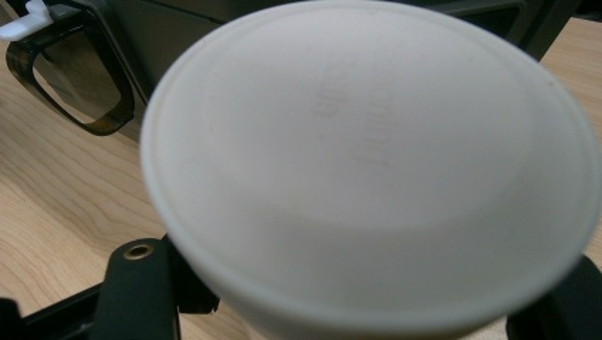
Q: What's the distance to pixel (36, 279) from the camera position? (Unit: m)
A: 0.15 m
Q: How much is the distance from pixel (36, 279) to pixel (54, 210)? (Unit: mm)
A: 40 mm
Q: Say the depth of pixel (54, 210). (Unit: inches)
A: 7 in
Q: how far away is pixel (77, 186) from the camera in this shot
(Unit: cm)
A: 18 cm
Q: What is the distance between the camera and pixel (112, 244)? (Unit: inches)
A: 6 in
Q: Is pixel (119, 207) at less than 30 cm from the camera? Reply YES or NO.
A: YES
